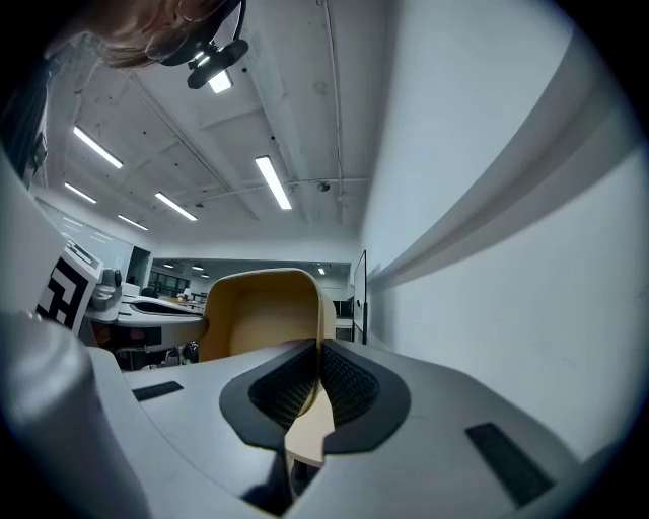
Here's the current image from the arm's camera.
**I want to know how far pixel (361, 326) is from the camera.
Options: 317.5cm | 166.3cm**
166.3cm

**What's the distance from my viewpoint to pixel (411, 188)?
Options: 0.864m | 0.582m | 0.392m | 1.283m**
0.864m

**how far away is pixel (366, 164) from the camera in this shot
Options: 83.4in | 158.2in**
83.4in

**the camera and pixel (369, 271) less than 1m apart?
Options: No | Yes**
No

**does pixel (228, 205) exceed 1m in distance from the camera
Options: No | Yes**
Yes

